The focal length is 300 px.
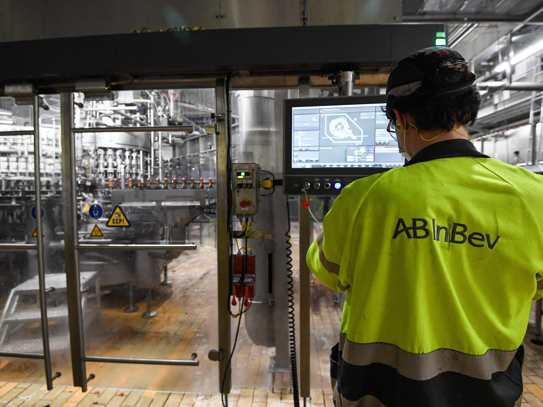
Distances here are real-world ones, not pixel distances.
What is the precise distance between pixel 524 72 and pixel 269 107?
685cm

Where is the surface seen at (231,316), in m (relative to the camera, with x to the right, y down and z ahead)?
(-0.31, 0.88, 2.33)

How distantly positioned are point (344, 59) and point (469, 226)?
1.39 m

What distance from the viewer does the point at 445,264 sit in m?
0.71

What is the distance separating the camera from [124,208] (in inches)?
93.0

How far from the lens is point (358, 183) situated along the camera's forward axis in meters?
0.85

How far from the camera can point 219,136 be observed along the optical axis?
215 cm

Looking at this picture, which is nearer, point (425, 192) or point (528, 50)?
point (425, 192)

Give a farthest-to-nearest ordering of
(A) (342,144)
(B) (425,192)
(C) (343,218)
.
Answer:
(A) (342,144) → (C) (343,218) → (B) (425,192)

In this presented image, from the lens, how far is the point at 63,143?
226cm

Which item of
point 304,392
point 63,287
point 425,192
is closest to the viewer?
point 425,192

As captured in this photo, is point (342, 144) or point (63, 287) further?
point (63, 287)

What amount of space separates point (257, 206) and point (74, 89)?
5.25ft

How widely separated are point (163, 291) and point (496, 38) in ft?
21.6

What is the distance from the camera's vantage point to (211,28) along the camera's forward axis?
228 cm

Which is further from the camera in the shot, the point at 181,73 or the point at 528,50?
the point at 528,50

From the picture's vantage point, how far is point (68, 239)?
7.61 ft

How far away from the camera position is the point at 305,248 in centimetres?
214

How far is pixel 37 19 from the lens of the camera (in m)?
2.38

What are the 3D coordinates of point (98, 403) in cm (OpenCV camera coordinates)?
(-129, 150, 228)

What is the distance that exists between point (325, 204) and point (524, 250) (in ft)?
5.38

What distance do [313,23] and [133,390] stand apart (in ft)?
10.3

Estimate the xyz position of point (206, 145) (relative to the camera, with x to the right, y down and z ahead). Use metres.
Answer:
(-0.49, -0.45, 2.30)
